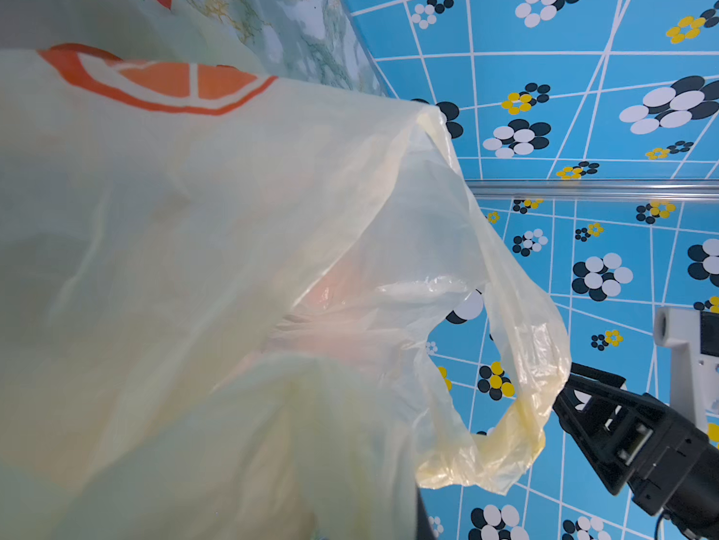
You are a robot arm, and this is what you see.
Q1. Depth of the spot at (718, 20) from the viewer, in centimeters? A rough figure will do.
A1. 37

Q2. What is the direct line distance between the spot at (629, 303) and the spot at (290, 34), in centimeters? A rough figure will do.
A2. 79

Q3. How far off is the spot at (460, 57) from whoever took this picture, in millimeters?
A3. 517

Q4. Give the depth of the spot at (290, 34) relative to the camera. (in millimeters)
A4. 360

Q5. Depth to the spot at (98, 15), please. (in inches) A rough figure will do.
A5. 7

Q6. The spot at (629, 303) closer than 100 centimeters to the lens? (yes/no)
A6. Yes.

